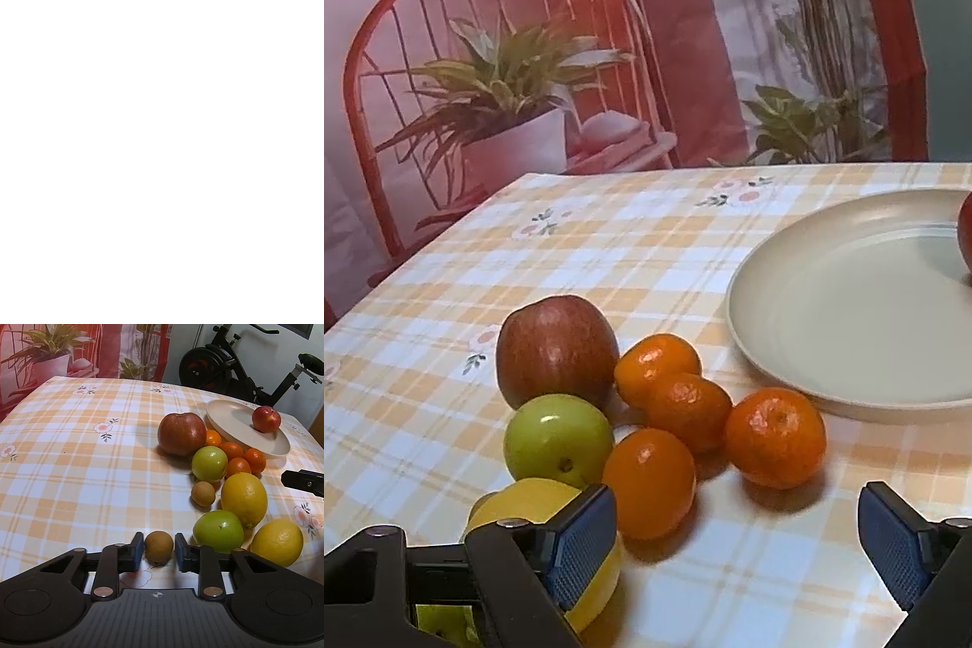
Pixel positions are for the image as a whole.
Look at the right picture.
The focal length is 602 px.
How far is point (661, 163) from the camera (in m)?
0.830
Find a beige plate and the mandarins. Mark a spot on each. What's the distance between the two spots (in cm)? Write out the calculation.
Beige plate: at (845, 305), depth ≈ 31.8 cm
Mandarins: at (773, 437), depth ≈ 22.0 cm
Gap across the image ≈ 7.2 cm
Depth gap = 31.8 − 22.0 = 9.8 cm
Straight-line distance = √(gap across the image² + depth gap²) = √(7.2² + 9.8²) = 12.2 cm
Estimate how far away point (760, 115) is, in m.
0.870
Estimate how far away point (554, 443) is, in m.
0.232
